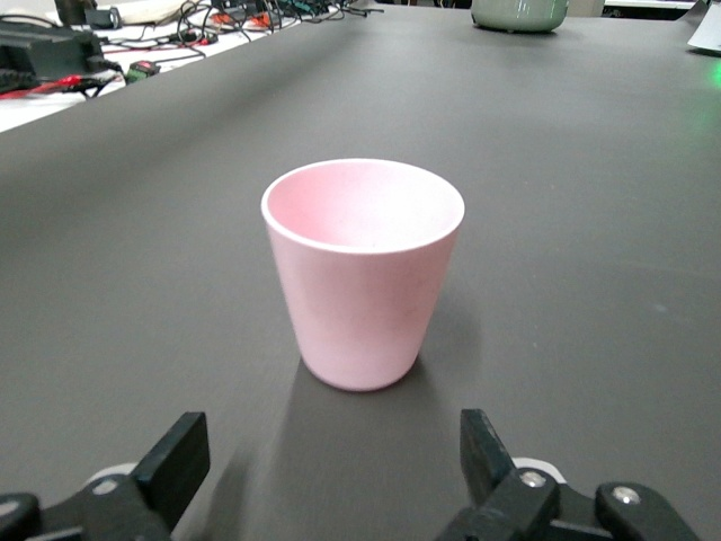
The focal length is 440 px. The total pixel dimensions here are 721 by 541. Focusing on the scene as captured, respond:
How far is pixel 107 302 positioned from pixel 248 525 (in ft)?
0.498

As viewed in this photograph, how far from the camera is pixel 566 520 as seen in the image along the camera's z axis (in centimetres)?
9.9

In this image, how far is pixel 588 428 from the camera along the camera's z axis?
0.181 m

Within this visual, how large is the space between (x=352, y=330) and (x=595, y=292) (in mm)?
168

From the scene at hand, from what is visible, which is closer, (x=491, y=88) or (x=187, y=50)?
(x=491, y=88)

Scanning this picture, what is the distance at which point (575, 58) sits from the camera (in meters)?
0.867

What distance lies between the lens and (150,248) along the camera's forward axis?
27.9cm

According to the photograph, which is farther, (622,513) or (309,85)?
(309,85)

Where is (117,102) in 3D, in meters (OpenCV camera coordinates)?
(-0.305, -0.215, 0.536)

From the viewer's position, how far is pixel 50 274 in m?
0.254

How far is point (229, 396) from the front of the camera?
19.0cm

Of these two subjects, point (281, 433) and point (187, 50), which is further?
point (187, 50)

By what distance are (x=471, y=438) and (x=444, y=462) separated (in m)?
0.039

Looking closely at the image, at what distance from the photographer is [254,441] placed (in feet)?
0.566

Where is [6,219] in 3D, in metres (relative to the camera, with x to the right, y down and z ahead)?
(-0.251, -0.039, 0.304)

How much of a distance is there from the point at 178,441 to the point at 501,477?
0.092 meters

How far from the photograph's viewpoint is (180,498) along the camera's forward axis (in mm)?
128

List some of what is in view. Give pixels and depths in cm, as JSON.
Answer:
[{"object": "cup", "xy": [363, 272], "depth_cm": 14.2}]
